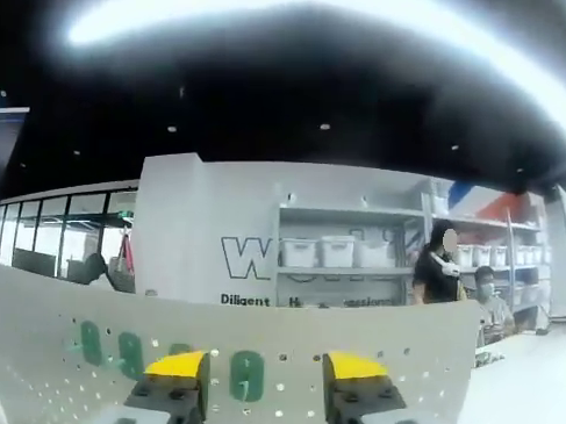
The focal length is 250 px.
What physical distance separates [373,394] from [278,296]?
247.9cm

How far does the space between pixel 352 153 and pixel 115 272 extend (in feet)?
10.04

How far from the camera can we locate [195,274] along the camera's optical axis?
2.47m

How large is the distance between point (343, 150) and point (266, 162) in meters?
0.93

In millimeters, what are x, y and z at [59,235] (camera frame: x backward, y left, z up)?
(-3162, 4126, -295)

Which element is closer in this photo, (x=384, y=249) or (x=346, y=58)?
(x=346, y=58)

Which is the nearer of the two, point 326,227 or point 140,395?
point 140,395

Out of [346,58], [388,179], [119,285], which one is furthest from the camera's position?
[388,179]

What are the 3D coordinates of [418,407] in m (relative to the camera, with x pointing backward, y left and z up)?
(-0.144, -0.130, -0.169)

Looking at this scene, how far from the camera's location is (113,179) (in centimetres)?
321.7

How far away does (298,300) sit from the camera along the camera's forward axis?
2425mm

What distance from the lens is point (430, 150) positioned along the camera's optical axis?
103.31 inches

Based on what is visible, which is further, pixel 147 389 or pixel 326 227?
pixel 326 227

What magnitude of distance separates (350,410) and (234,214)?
2.74 meters

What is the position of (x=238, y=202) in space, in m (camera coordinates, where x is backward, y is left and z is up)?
(-2.776, 0.499, 0.109)

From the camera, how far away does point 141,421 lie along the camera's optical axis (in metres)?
0.04

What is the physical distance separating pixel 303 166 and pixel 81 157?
122.07 inches

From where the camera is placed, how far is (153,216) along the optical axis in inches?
101.04

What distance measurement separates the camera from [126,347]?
0.504 ft

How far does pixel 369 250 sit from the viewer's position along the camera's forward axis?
83.37 inches

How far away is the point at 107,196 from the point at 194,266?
2341 millimetres

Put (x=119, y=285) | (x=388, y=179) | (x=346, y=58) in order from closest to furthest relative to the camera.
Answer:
(x=346, y=58), (x=119, y=285), (x=388, y=179)

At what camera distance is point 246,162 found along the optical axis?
2.93 metres
